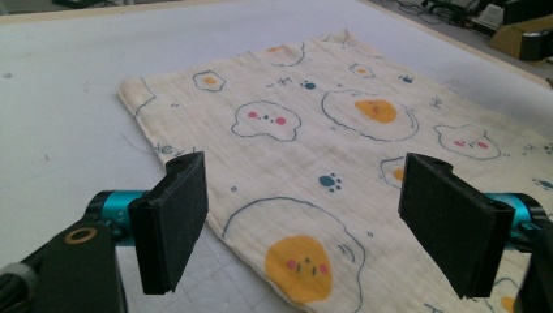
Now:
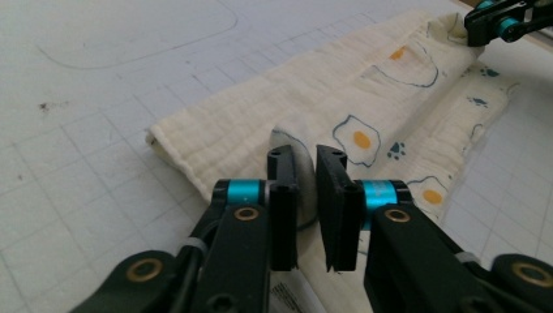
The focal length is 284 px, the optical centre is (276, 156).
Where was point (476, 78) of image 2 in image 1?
[539, 153]
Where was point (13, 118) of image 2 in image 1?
hidden
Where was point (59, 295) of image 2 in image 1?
out of view
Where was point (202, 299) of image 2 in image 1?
on the gripper
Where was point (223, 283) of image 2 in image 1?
on the gripper
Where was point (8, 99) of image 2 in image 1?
[99, 189]
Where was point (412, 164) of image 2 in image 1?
hidden
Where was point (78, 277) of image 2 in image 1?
out of view
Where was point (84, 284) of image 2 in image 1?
out of view
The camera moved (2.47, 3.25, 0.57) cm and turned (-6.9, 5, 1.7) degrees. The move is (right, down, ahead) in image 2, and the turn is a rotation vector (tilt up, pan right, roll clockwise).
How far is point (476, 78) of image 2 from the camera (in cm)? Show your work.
Match in image 1: (539, 153)
Lens distortion: small
Without the rotation = (539, 153) rotated by (6.9, -5, -1.7) degrees = (498, 113)
Parallax in y = 113 - 78 = 35 px
Pixels from centre = 113 - 156 = -43 px
Depth = (focal length × move down - pixels from centre × move ahead) / parallax = (284 × 3.25 - (-43) × 0.57) / 35 = (923 - (-24.51)) / 35 = 947.51 / 35 = 27.1 cm
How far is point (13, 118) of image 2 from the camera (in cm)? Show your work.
Match in image 1: hidden, so can't triangulate
Depth ≈ 13.9 cm
